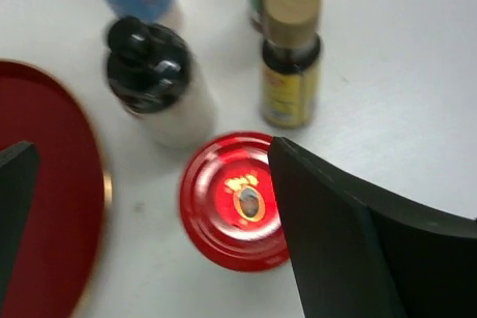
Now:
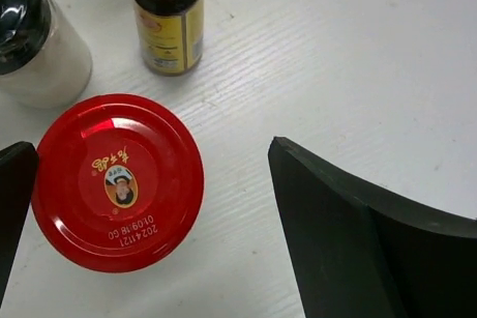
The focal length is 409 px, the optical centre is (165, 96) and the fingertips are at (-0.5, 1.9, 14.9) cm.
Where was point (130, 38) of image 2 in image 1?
[251, 95]
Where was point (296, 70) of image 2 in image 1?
[406, 132]
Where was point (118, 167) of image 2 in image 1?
[249, 188]
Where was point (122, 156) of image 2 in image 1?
[252, 180]
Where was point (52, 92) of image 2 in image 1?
[184, 134]
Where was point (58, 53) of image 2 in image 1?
[194, 101]
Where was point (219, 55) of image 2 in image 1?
[331, 114]
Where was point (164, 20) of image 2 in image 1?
[286, 78]
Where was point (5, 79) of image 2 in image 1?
[151, 117]
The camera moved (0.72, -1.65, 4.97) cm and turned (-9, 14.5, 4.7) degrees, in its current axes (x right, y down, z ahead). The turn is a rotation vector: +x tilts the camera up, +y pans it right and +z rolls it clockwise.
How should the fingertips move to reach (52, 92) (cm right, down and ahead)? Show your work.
Same point in image 1: (184, 134)
Lens distortion: small
With the camera's turn undone = (184, 134) rotated by (9, -14.5, -4.7) degrees = (80, 72)
Disparity in x = 80 - 52 = 28 px
Pixels from centre = 80 - 165 = -85 px
Depth = (focal length * move right - pixels from centre * move ahead) / disparity = (409 * 0.72 - (-85) * 4.97) / 28 = (294.48 - (-422.45)) / 28 = 716.93 / 28 = 25.6 cm
Right of the camera = (x - centre x) * depth / focal length = (52 - 165) * 25.6 / 409 = -7.1 cm
Down from the camera = (y - centre y) * depth / focal length = (92 - 96) * 25.6 / 409 = -0.3 cm
Offset = (right, down, depth) - fingertips = (-7.1, -0.3, 25.6) - (-0.5, 1.9, 14.9) = (-6.6, -2.2, 10.7) cm
Would the fingertips close on that exact spot? no
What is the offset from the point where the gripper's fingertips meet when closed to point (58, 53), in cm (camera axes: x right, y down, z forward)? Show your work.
Same point in image 1: (194, 101)
Lens distortion: small
With the camera's turn undone = (194, 101) rotated by (9, -14.5, -4.7) degrees = (87, 38)
Disparity in x = 87 - 58 = 29 px
Pixels from centre = 87 - 165 = -78 px
Depth = (focal length * move right - pixels from centre * move ahead) / disparity = (409 * 0.72 - (-78) * 4.97) / 29 = (294.48 - (-387.66)) / 29 = 682.14 / 29 = 23.5 cm
Right of the camera = (x - centre x) * depth / focal length = (58 - 165) * 23.5 / 409 = -6.1 cm
Down from the camera = (y - centre y) * depth / focal length = (53 - 96) * 23.5 / 409 = -2.5 cm
Offset = (right, down, depth) - fingertips = (-6.1, -2.5, 23.5) - (-0.5, 1.9, 14.9) = (-5.6, -4.4, 8.6) cm
Would the fingertips close on that exact spot? no
